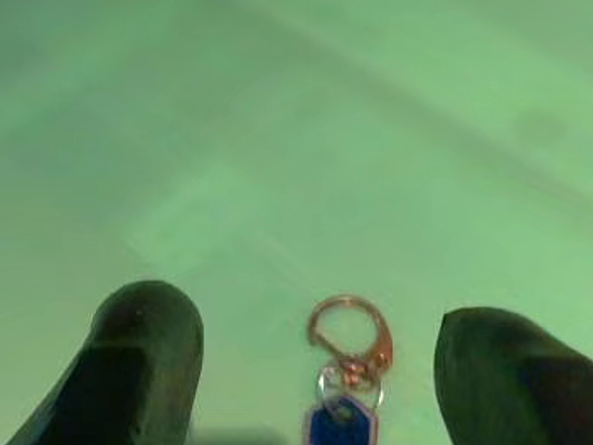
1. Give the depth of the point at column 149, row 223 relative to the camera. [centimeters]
23.2 centimeters
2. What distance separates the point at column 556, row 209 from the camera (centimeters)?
22.7 centimeters
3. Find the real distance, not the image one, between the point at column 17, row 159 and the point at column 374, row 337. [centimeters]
15.2 centimeters
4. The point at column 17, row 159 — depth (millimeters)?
253 millimeters
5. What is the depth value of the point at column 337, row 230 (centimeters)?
22.6 centimeters
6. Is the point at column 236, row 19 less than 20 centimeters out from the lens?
no
